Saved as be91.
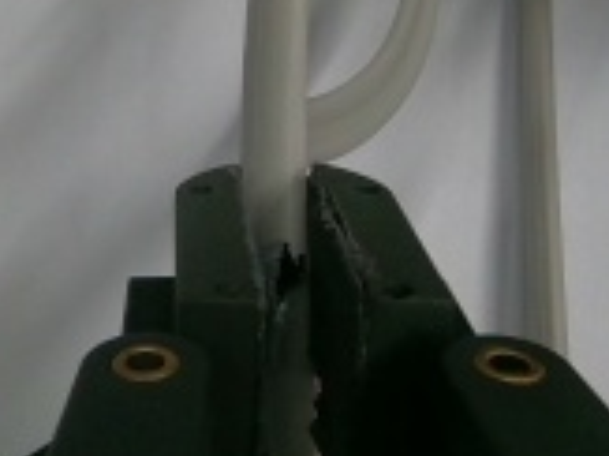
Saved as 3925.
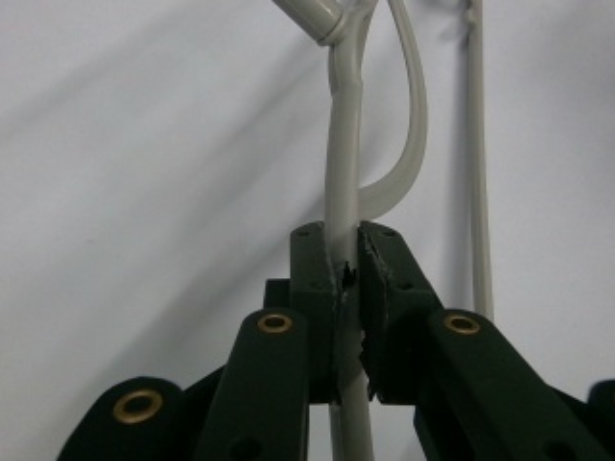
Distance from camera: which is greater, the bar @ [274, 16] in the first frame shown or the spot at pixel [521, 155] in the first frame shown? spot at pixel [521, 155] in the first frame shown
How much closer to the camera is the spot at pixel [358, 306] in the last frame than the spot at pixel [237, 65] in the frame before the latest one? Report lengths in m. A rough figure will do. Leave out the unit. 0.10
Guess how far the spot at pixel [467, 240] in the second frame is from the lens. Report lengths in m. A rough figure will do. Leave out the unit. 0.20
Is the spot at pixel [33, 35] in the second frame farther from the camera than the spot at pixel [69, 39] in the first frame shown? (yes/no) yes
